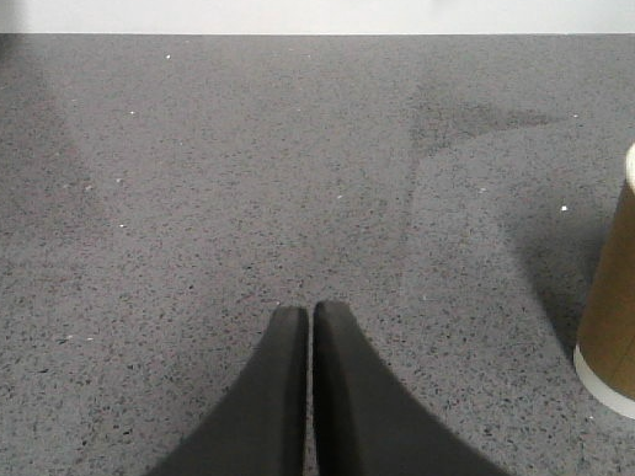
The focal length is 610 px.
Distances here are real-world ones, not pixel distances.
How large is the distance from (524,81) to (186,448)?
570 mm

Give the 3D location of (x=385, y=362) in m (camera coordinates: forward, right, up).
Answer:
(0.341, 0.037, -0.068)

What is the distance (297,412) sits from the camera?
83 mm

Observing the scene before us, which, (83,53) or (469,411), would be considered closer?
(469,411)

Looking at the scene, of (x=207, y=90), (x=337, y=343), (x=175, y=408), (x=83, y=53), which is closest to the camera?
(x=337, y=343)

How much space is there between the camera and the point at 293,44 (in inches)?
24.29

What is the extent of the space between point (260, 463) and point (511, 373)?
29.7 cm

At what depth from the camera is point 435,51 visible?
2.014 feet

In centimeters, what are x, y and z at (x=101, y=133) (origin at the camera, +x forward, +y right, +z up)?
(49.0, -17.7, 8.6)

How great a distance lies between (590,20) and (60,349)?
60.5cm

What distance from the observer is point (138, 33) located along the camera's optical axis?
621mm

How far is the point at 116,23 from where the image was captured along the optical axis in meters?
0.61

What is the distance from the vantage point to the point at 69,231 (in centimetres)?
40.6

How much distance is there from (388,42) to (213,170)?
0.27m

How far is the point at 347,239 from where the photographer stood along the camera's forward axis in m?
0.41

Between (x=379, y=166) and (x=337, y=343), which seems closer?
(x=337, y=343)

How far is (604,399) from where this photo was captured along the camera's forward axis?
326 mm

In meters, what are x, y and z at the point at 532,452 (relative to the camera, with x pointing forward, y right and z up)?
(0.308, 0.104, -0.103)

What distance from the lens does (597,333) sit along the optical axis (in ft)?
1.01

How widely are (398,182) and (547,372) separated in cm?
17.4

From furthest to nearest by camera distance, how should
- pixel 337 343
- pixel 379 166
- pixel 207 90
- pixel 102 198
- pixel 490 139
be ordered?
1. pixel 207 90
2. pixel 490 139
3. pixel 379 166
4. pixel 102 198
5. pixel 337 343

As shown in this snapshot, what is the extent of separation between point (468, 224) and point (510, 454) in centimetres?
16.5

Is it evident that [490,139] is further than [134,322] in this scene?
Yes
